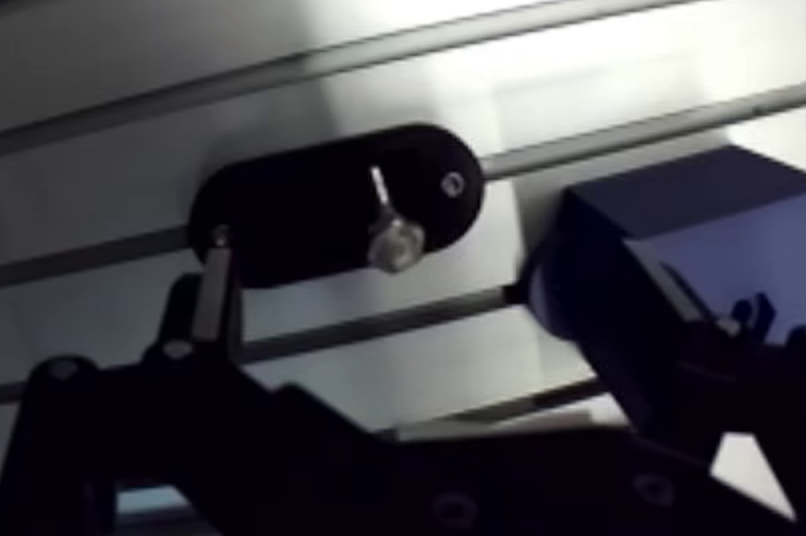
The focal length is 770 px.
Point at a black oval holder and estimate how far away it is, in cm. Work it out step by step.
Position in the image: (289, 223)
Edge pixels: (191, 244), (484, 180)
Apparent size = sqrt((484 - 191)**2 + (244 - 180)**2) = 300 px
Physical size ~ 10.4 cm
Distance = focal length * physical size / apparent size = 770 * 10.4 / 300 = 26.7 cm
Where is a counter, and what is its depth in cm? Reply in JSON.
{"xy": [49, 59], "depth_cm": 26.3}
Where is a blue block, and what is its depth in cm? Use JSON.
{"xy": [699, 249], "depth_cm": 20.2}
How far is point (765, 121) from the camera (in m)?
0.261
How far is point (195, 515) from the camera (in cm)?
30.5
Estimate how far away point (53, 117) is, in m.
0.268
